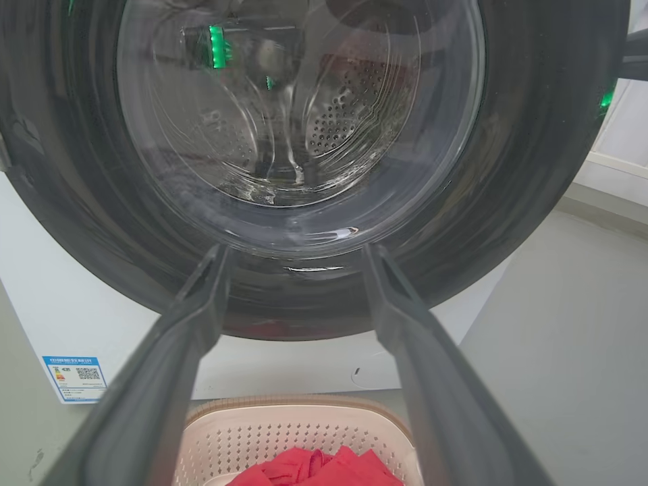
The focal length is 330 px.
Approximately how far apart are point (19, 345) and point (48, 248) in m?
0.42

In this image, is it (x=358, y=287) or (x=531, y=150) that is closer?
(x=531, y=150)

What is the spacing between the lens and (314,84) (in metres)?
0.33

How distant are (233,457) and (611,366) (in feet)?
2.81

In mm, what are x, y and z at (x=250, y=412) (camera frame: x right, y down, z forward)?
(-93, 213, 413)

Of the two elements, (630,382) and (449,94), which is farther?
(630,382)

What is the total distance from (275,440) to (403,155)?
403mm

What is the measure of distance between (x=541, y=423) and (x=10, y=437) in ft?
2.91

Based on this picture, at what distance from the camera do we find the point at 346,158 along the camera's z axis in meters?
0.38

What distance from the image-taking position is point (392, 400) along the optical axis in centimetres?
60.7

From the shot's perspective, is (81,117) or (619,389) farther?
(619,389)

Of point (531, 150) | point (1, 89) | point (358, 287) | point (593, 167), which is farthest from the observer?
point (593, 167)

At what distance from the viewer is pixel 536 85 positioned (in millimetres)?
275

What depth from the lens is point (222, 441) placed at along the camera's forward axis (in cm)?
42.0

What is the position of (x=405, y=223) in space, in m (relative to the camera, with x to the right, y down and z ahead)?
(0.085, -0.021, 0.357)

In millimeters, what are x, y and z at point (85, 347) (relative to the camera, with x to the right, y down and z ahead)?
(-309, 137, 404)

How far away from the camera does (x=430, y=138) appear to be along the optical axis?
34.2 centimetres

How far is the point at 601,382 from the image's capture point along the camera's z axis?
736 millimetres

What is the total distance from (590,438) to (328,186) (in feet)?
2.25

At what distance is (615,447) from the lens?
2.014 feet

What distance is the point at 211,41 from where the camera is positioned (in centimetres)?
27.7

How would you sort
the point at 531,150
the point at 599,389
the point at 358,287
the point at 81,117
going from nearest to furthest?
the point at 81,117 → the point at 531,150 → the point at 358,287 → the point at 599,389

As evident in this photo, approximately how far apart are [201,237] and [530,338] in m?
0.81
